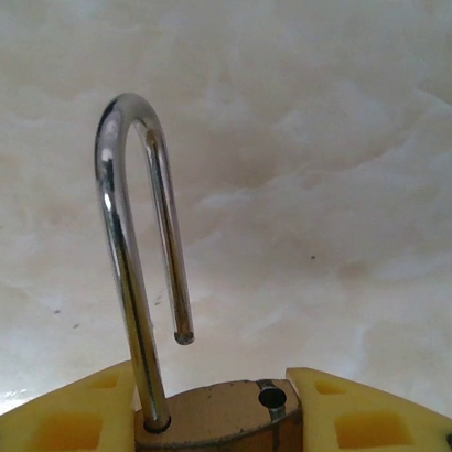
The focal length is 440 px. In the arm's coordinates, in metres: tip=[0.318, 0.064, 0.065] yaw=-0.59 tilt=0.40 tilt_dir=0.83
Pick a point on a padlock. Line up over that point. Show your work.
Padlock: at (216, 436)
Spot straight below the gripper: (208, 388)
Offset right in the picture ≈ 0.000 m
Offset up in the picture ≈ 0.000 m
Picture right, in the arm's axes = (cos(yaw), sin(yaw)) = (cos(-0.59), sin(-0.59)) = (0.831, -0.556)
Picture up, in the arm's axes = (-sin(yaw), cos(yaw)) = (0.556, 0.831)
Move = offset right × picture right + offset up × picture up = 0.000 × (0.831, -0.556) + 0.000 × (0.556, 0.831) = (0.000, 0.000) m
New position = tip + move = (0.318, 0.064) + (0.000, 0.000) = (0.318, 0.064) m
Distance to move = √(0.000² + 0.000²) = 0.000 m
Lined up to begin with (within 0.02 m)? 0.000 < 0.02, so yes
